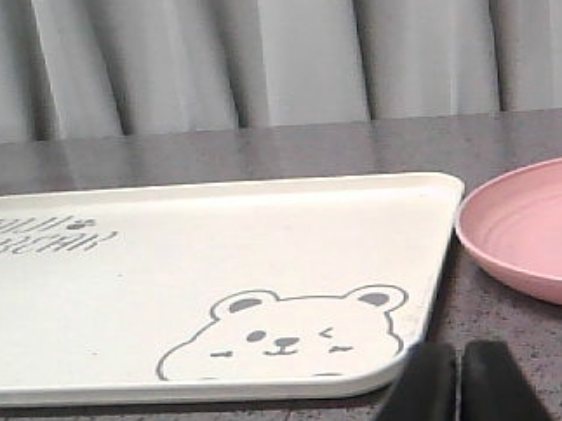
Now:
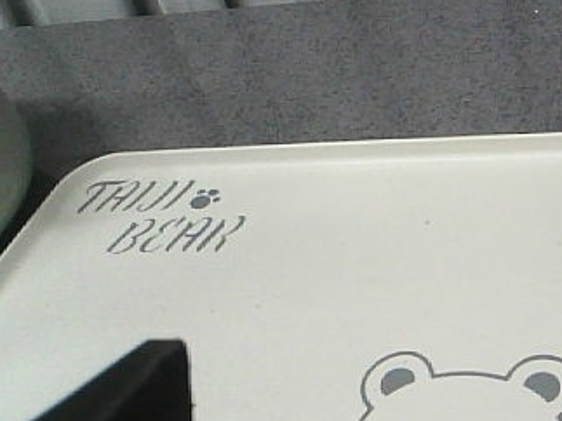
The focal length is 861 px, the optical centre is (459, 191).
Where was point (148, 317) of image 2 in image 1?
[11, 286]
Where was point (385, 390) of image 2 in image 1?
[232, 310]
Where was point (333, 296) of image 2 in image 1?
[193, 267]
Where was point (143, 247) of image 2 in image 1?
[15, 251]
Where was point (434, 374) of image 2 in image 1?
[278, 299]
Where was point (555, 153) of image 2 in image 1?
[402, 191]
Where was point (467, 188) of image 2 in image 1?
[324, 209]
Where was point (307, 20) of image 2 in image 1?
[196, 140]
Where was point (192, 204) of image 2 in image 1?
[67, 227]
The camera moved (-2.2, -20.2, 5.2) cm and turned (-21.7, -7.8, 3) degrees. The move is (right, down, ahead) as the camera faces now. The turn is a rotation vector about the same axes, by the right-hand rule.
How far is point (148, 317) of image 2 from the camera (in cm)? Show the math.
Same point in image 1: (11, 286)
Lens distortion: small
Without the rotation = (11, 286) rotated by (21.7, 7.8, -3) degrees = (140, -22)
Shift in y = -22 - 317 = -339 px
Pixels from centre = -22 - 191 = -213 px
Depth = (focal length * move down - pixels from centre * move ahead) / shift = (861 * (-20.2) - (-213) * 5.2) / (-339) = (-17392.2 - (-1107.6)) / (-339) = -16284.6 / (-339) = 48.0 cm
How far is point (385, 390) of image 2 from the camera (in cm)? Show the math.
Same point in image 1: (232, 310)
Lens distortion: small
Without the rotation = (232, 310) rotated by (21.7, 7.8, -3) degrees = (350, -11)
Shift in y = -11 - 390 = -401 px
Pixels from centre = -11 - 191 = -202 px
Depth = (focal length * move down - pixels from centre * move ahead) / shift = (861 * (-20.2) - (-202) * 5.2) / (-401) = (-17392.2 - (-1050.4)) / (-401) = -16341.8 / (-401) = 40.8 cm
